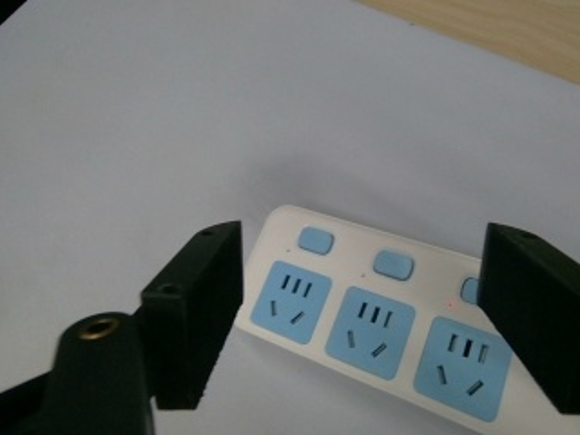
depth reading for the white power strip at 374,318: 179 mm
the spot at pixel 506,296 z distance from camera: 87 mm
distance from camera to the spot at pixel 403,256: 184 mm
the spot at pixel 200,356 range from camera: 76 mm
the spot at pixel 314,196 observed depth: 246 mm
sensor-to-spot at pixel 75,296 distance: 280 mm
the spot at pixel 82,287 distance to camera: 281 mm
